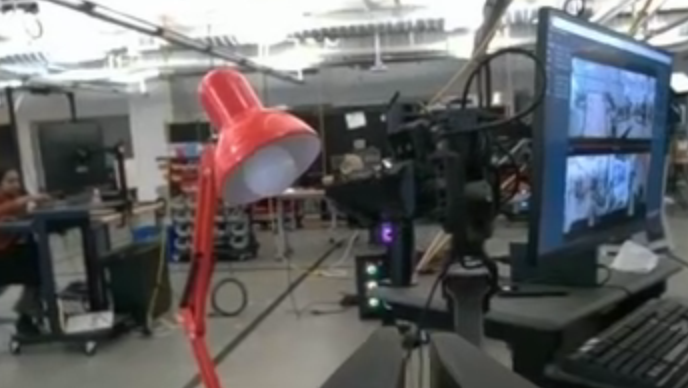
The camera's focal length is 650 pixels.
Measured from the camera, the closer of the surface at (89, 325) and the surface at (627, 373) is the surface at (627, 373).
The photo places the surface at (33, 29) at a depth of 483 cm.
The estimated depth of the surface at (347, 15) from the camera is 482 cm.
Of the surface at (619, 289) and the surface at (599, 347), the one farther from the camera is the surface at (619, 289).
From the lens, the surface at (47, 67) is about 494 cm away.
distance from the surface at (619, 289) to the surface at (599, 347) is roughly 24 cm
